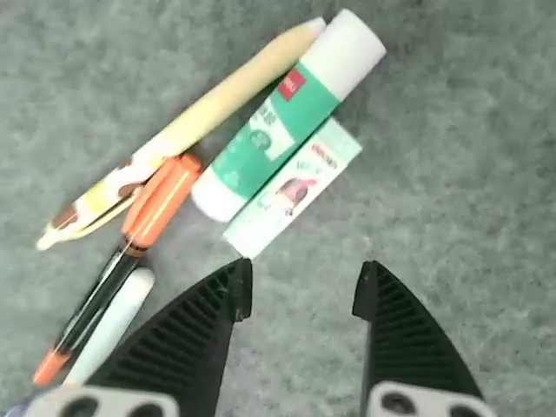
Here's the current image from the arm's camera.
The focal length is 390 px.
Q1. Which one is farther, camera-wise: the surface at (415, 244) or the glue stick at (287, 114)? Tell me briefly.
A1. The surface at (415, 244) is the more distant one.

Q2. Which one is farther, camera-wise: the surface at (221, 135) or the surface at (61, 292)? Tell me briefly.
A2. The surface at (61, 292) is the more distant one.

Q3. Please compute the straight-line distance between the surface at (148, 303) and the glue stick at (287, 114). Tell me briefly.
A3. That's roughly 11 centimeters.

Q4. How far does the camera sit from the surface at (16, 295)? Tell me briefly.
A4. 19 centimeters or so.

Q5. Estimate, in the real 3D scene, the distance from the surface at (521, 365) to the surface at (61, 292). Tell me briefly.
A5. It's about 22 centimeters.

